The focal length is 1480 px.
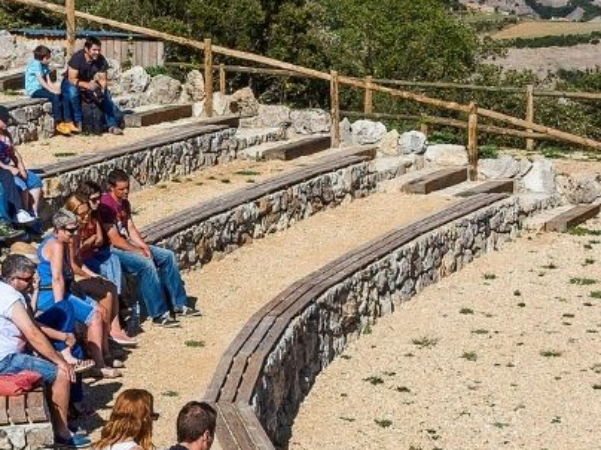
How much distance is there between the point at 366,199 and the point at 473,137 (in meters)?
2.17

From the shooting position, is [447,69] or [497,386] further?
[447,69]

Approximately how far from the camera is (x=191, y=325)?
523 inches

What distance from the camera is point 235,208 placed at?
55.1 ft

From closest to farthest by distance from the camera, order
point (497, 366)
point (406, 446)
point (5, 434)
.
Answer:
point (5, 434) < point (406, 446) < point (497, 366)

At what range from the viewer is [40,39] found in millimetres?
23371

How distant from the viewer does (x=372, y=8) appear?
78.4m

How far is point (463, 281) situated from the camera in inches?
695

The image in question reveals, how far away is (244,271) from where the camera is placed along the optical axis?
15.9 m

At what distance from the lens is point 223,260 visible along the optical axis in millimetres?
16346

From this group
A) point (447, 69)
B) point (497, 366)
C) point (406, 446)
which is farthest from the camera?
point (447, 69)

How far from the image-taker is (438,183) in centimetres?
2069

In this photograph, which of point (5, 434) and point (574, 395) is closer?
point (5, 434)

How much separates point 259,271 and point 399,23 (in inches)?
2438

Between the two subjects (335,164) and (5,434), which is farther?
(335,164)

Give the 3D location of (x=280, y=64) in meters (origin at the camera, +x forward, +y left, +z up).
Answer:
(22.78, 0.31, 2.47)

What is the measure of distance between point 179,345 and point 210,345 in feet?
0.90

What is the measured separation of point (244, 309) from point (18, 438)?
541cm

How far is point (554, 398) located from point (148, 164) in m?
6.84

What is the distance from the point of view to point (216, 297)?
1453 cm

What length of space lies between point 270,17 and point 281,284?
45.1 m

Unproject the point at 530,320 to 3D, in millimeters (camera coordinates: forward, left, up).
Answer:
(15881, -2394, -984)

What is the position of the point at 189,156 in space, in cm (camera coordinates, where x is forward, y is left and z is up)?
(1936, 145, 89)
